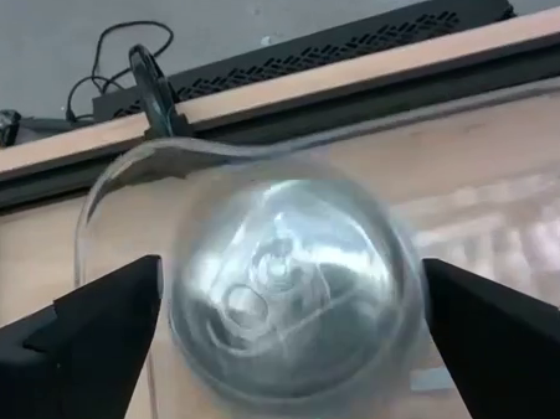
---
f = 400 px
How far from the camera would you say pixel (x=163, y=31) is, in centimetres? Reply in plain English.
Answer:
Depth: 132.8 cm.
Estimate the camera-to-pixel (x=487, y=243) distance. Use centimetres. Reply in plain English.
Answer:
It's roughly 21.0 cm from the lens.
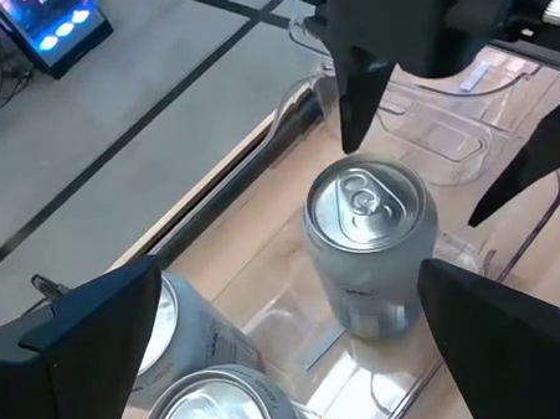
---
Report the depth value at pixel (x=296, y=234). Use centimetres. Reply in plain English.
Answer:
Maybe 33.5 cm.
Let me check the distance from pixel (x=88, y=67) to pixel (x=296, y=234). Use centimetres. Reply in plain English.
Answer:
Around 234.3 cm, point to point.
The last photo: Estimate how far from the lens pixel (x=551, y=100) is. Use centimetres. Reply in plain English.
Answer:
About 34.7 cm from the camera.
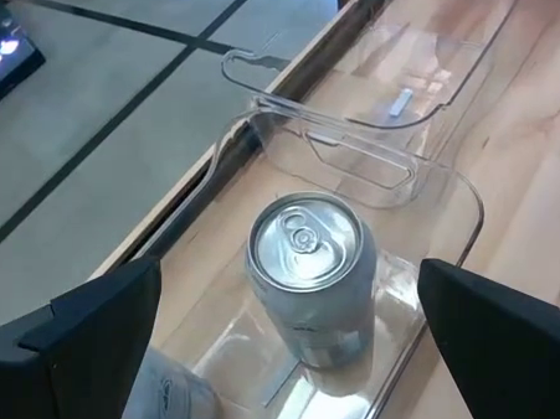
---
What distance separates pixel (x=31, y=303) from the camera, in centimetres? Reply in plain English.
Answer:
137.4 cm.
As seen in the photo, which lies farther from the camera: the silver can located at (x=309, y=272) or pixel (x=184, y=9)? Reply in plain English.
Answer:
Pixel (x=184, y=9) is the more distant one.
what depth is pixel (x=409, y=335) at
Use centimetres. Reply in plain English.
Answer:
28.1 cm or so.
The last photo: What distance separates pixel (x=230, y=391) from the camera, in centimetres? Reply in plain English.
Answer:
I'd say 28.0 cm.
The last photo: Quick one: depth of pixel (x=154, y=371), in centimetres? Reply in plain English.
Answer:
The depth is 18.0 cm.
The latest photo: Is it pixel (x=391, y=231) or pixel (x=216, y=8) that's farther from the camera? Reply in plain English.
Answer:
That would be pixel (x=216, y=8).
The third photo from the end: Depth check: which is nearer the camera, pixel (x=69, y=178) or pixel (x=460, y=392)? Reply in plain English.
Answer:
Pixel (x=460, y=392) is closest.
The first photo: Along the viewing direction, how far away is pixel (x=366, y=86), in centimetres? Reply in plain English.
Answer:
The camera is 22.6 cm from pixel (x=366, y=86).
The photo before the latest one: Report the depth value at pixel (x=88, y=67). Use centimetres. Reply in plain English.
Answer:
222.2 cm, roughly.
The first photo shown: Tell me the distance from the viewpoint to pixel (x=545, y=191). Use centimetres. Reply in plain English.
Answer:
About 21.3 cm from the camera.
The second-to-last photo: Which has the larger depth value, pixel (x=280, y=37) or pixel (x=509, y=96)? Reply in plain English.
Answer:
Pixel (x=280, y=37), I'd say.
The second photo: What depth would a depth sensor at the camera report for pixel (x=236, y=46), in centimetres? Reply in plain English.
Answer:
Depth: 196.4 cm.
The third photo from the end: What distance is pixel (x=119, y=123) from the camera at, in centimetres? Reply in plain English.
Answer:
Estimated at 24.0 cm.
